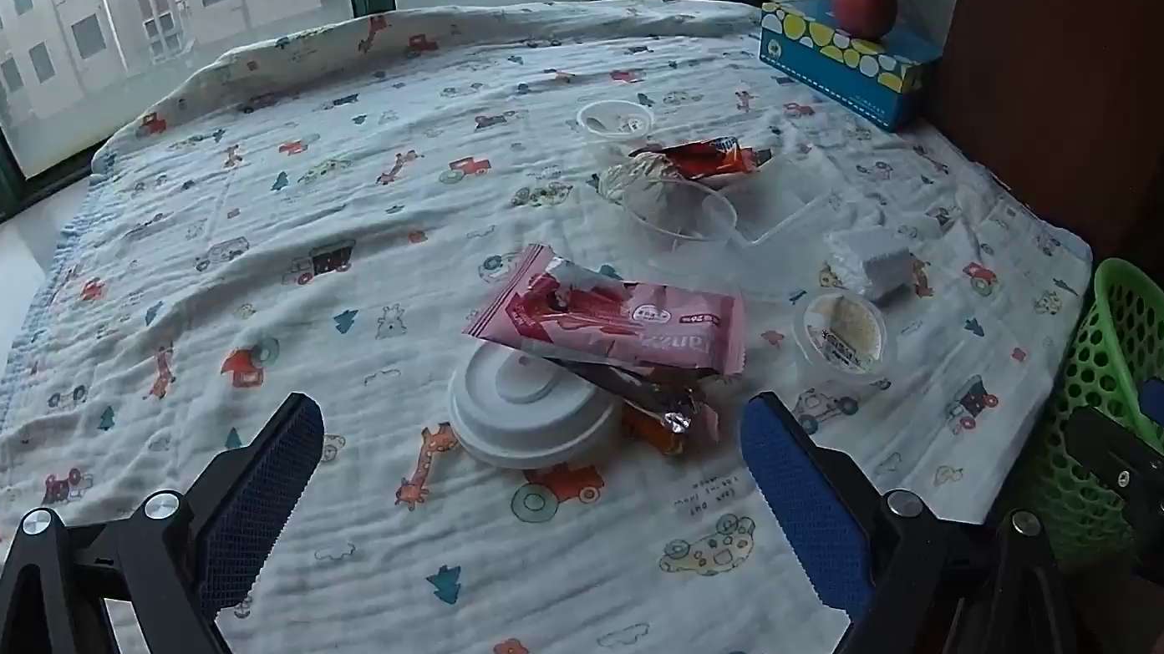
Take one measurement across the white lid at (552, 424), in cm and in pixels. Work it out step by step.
Real size ≈ 8.8 cm
Edge pixels: (450, 390), (612, 444)
Apparent size = √((612 − 450)² + (444 − 390)²) = 171 px
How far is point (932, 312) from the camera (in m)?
0.285
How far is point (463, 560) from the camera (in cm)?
20.5
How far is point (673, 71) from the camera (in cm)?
58.3
